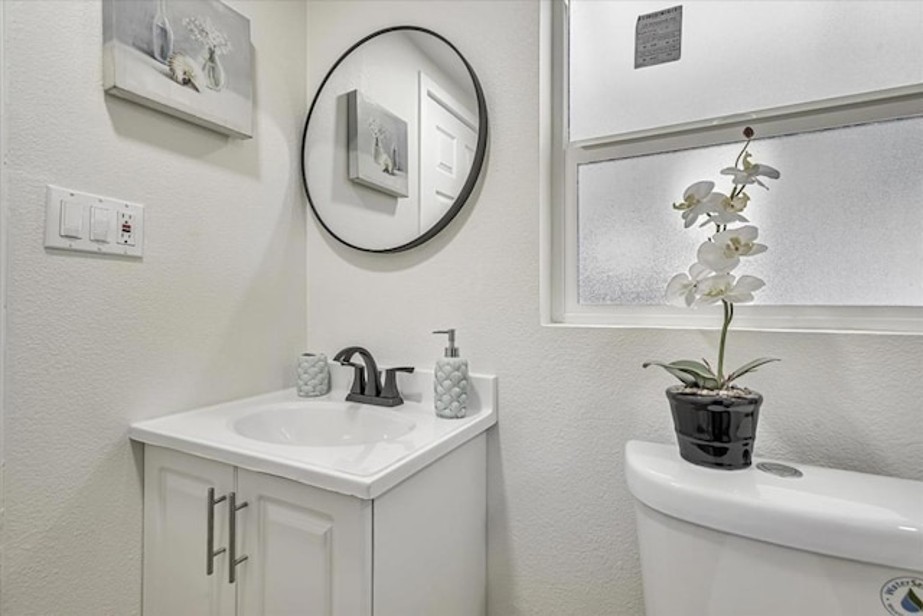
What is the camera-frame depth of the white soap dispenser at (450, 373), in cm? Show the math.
Opposite edges: (450, 328), (451, 419)
Physical span across the line of sight: about 20.2 cm
Span in the image = sqrt((451 - 450)^2 + (419 - 328)^2) = 91 px
Focal length: about 450 px
Distance = focal length * physical span / span in the image = 450 * 20.2 / 91 = 99.9 cm
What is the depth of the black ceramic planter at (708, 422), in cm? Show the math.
Opposite edges: (666, 396), (762, 396)
Physical span across the line of sight: about 15.4 cm
Span in the image = 762 - 666 = 96 px
Distance = focal length * physical span / span in the image = 450 * 15.4 / 96 = 72.2 cm
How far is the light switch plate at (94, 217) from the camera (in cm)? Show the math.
Opposite edges: (45, 216), (143, 227)
Physical span across the line of sight: about 18.9 cm
Span in the image = sqrt((143 - 45)^2 + (227 - 216)^2) = 99 px
Distance = focal length * physical span / span in the image = 450 * 18.9 / 99 = 85.9 cm
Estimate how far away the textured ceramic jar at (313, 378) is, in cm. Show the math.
Opposite edges: (313, 353), (313, 397)
Physical span across the line of sight: about 12.0 cm
Span in the image = 397 - 353 = 44 px
Distance = focal length * physical span / span in the image = 450 * 12.0 / 44 = 122.7 cm
